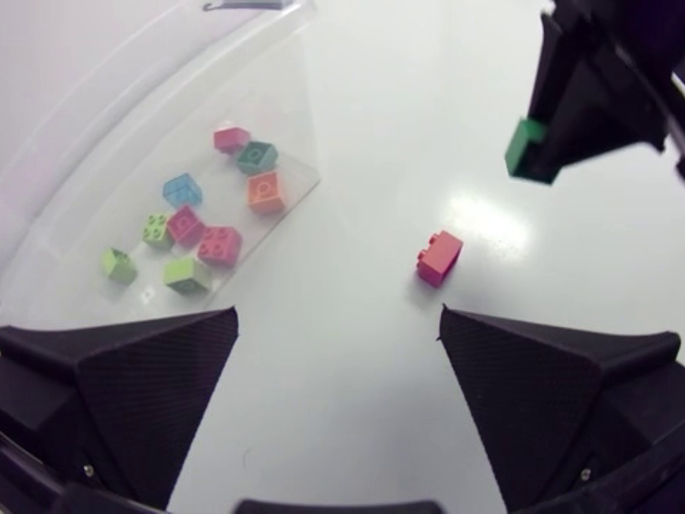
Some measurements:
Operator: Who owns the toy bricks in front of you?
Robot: I can't tell from the photo.
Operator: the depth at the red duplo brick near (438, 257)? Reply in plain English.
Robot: About 22.7 centimetres.
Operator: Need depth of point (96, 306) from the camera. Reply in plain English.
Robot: Around 16.3 centimetres.
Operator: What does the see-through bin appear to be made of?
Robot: Clear plastic, it seems.
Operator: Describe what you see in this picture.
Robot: I see a white surface with a clear bin holding colourful toy bricks, a red brick lying outside it, and a dark gripper at the upper right holding a green block, with my own gripper's black fingers at the bottom.
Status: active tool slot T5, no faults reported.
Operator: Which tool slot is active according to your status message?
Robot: The active tool slot is T5.
